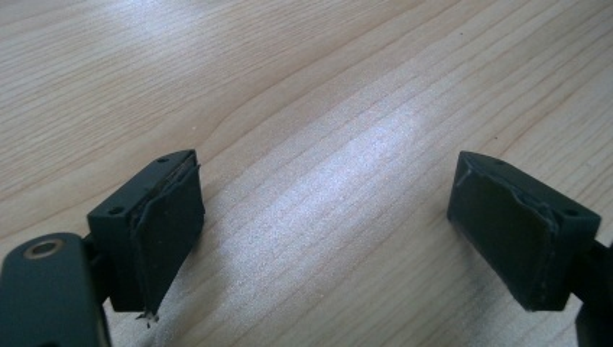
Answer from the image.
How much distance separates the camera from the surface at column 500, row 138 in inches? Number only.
4.7
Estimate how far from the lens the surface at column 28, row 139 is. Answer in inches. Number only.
4.5
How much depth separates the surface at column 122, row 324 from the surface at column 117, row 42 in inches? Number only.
1.8
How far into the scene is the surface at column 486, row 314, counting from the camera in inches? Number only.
3.7
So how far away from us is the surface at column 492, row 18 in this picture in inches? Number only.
5.7
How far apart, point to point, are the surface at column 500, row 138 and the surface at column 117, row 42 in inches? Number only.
6.4
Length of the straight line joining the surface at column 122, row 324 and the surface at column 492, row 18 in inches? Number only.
7.5
